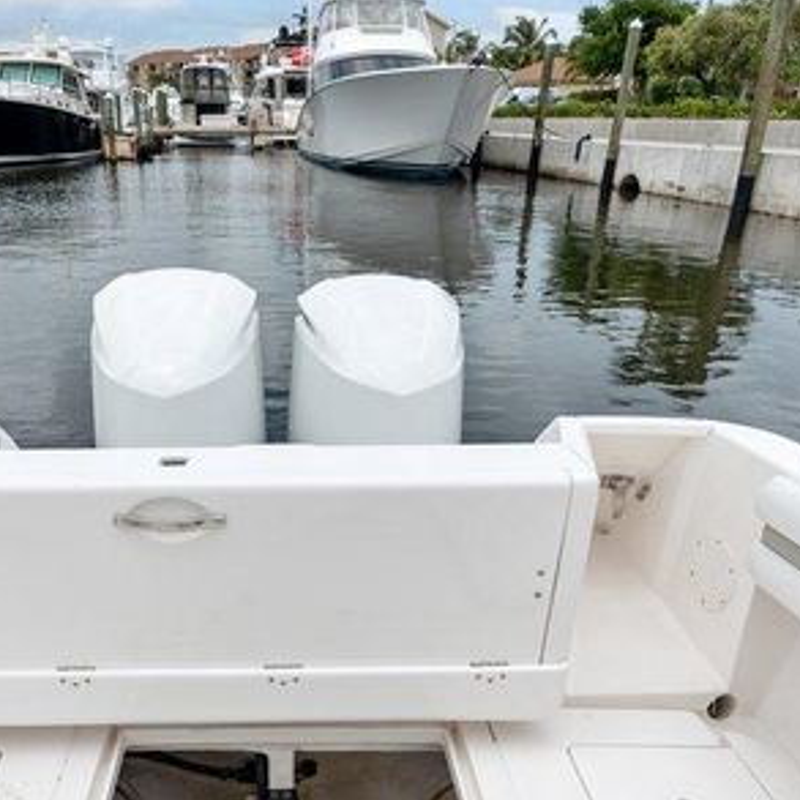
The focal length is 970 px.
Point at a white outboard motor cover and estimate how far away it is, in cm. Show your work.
Location: (176, 361)
Edges: (162, 271), (189, 443)
Size in the image = sqrt((189 - 162)**2 + (443 - 271)**2) = 174 px
True size ~ 60.7 cm
Depth = focal length * true size / size in the image = 970 * 60.7 / 174 = 338.4 cm
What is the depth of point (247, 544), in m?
2.492
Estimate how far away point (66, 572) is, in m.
2.503
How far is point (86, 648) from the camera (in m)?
2.599
